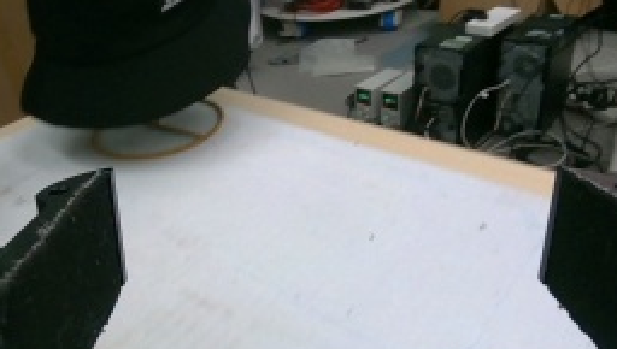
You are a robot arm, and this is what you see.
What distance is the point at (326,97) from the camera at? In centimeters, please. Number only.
227.0
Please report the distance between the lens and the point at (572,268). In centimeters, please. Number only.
9.5
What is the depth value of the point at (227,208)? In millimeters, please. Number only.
457
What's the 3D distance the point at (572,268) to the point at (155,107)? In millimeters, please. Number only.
447
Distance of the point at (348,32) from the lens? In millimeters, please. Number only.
2995
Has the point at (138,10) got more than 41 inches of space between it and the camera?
no
